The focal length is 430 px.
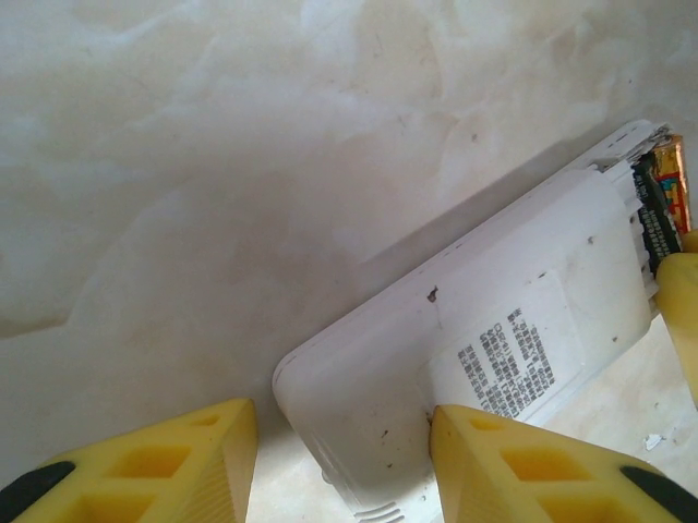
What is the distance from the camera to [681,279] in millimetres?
103

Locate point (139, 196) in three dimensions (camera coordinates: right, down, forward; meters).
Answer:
(-0.038, -0.013, 0.081)

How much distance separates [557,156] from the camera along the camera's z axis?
116 mm

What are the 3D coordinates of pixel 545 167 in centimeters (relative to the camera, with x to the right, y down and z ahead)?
(5.5, -2.6, 11.5)

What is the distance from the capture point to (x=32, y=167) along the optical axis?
74 mm

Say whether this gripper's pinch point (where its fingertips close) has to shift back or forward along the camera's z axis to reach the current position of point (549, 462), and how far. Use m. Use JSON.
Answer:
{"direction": "back", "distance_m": 0.023}

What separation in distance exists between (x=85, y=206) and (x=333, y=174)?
49 millimetres

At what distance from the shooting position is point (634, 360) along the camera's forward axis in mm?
142

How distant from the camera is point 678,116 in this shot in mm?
130

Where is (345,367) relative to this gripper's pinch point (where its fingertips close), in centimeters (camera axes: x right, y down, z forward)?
(0.0, -1.4, -0.8)

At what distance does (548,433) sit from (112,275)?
85 millimetres

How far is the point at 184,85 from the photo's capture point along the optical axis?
0.081m

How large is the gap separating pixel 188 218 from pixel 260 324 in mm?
27

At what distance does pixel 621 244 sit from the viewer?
10.4cm

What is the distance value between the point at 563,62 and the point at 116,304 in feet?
0.401

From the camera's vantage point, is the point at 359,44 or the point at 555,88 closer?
the point at 359,44

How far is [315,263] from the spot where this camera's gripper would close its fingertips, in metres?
0.035

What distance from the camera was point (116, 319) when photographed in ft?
0.273

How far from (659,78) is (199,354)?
148 millimetres

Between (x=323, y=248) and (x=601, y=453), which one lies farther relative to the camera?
(x=323, y=248)

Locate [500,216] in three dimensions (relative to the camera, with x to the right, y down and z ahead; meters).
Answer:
(0.040, -0.012, 0.107)

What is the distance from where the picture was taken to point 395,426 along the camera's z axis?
90mm

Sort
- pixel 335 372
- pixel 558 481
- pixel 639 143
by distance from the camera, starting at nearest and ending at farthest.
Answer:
1. pixel 558 481
2. pixel 335 372
3. pixel 639 143

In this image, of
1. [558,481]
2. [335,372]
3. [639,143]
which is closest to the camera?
[558,481]

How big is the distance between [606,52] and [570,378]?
89mm

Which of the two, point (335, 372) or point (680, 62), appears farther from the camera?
point (680, 62)

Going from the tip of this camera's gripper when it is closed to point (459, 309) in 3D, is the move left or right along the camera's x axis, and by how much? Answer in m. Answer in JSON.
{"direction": "right", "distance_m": 0.024}
